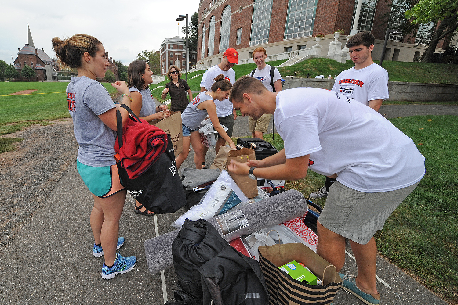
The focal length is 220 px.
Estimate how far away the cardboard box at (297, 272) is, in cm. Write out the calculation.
Edges: (287, 263), (316, 284)
True size ≈ 27.6 cm
Apparent size = sqrt((316 - 287)^2 + (284 - 263)^2) = 36 px
Depth = focal length * true size / apparent size = 220 * 27.6 / 36 = 168.7 cm
